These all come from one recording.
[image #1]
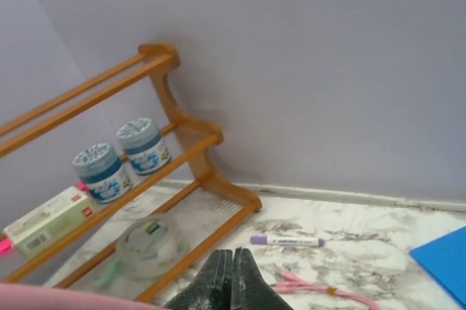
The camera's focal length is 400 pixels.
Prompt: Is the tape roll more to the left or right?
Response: left

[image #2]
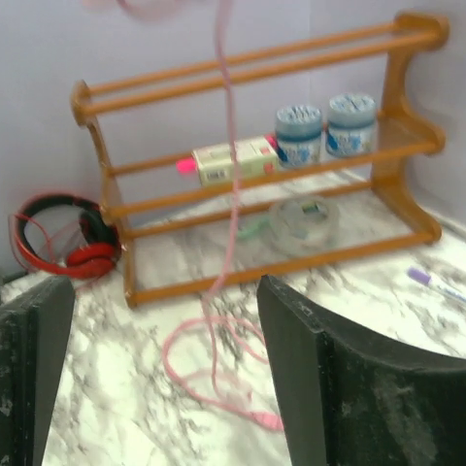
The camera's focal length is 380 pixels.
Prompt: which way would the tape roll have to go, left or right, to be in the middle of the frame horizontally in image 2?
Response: left

